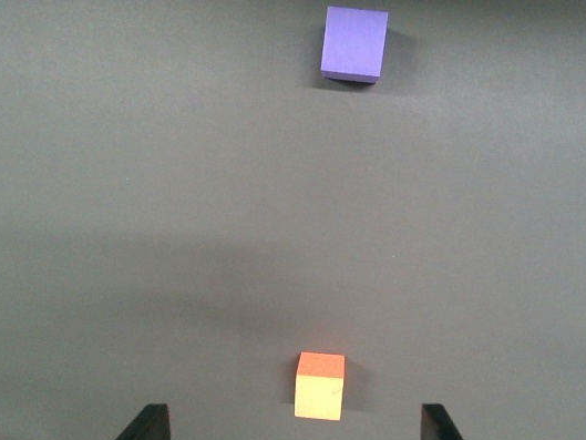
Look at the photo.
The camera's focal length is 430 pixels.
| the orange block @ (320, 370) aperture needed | 59 millimeters |
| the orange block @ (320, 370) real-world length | 83 millimeters |
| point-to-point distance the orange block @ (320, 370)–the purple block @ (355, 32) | 393 millimeters |
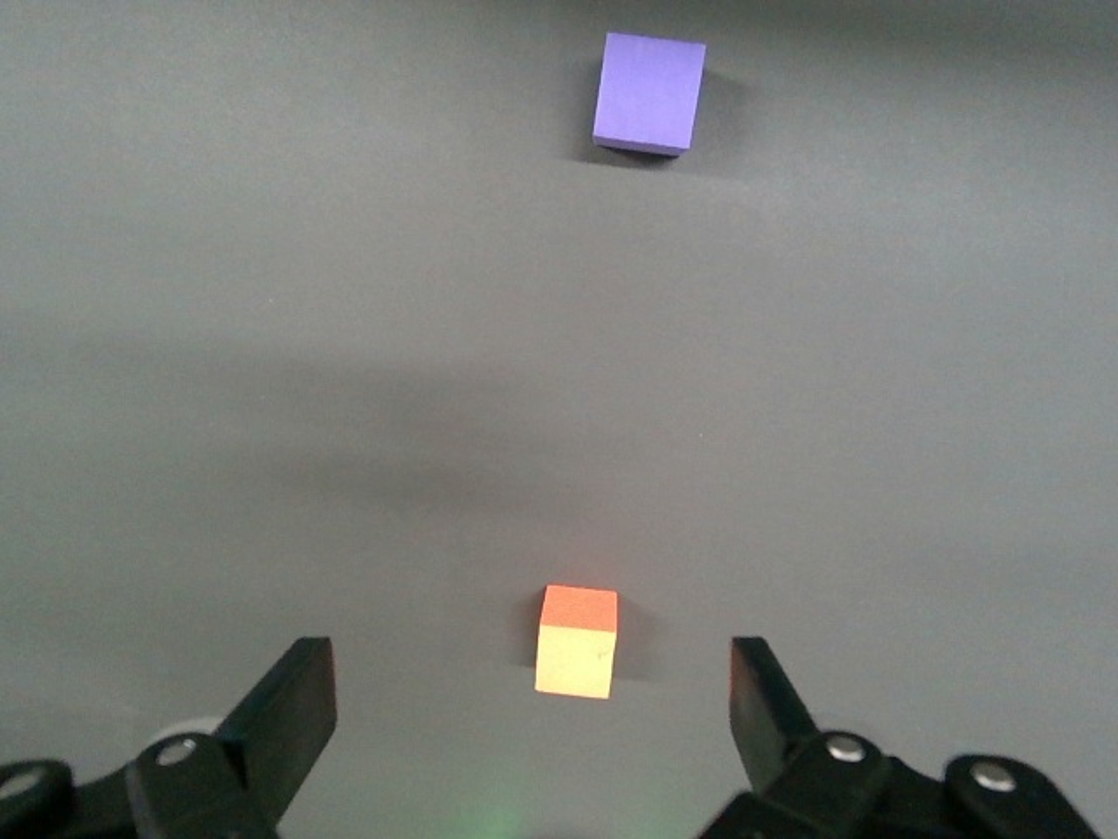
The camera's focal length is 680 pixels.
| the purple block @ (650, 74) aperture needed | 60 millimeters |
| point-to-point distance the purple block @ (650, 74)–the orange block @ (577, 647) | 411 millimeters |
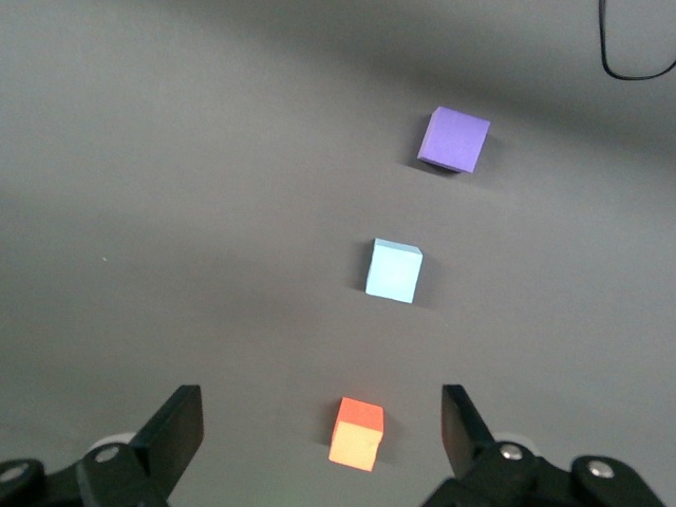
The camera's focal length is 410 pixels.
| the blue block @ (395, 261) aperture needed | 59 millimeters |
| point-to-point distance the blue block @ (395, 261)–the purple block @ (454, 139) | 157 millimeters |
